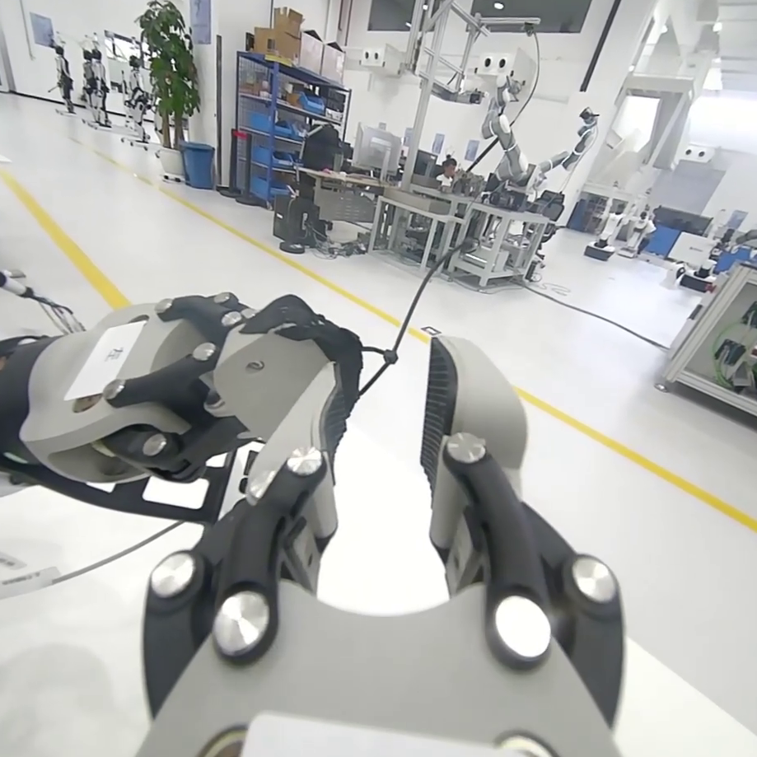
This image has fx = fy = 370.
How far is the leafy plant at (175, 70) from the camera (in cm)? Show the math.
Real size ≈ 52.3 cm
Edges: (151, 76), (195, 67)
Size in pixels = √((195 − 151)² + (76 − 67)²) = 45 px
Distance = focal length × real size ÷ size in pixels = 370 × 52.3 ÷ 45 = 430.0 cm
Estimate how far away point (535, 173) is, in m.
3.797
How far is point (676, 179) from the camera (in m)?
5.315
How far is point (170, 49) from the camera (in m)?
4.246
